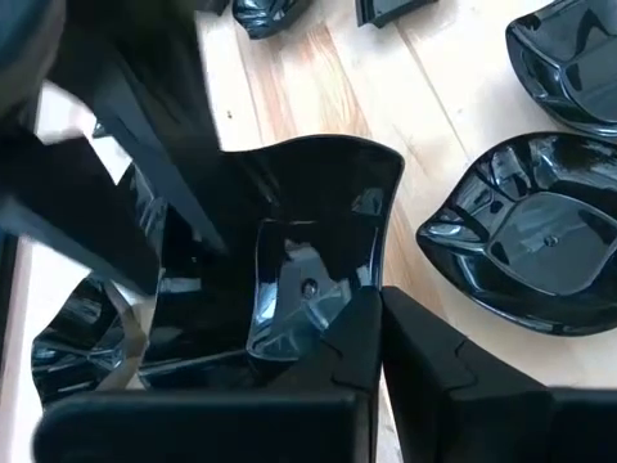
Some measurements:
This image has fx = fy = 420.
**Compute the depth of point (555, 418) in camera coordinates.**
Point (555, 418) sits about 0.033 m away.

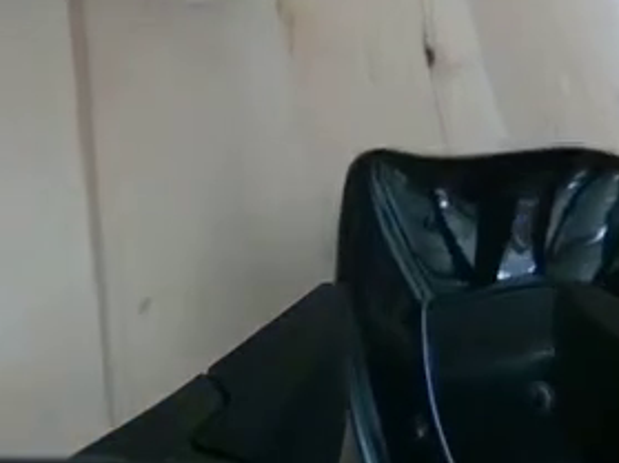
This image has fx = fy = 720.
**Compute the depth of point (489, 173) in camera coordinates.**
Point (489, 173) sits about 0.127 m away.

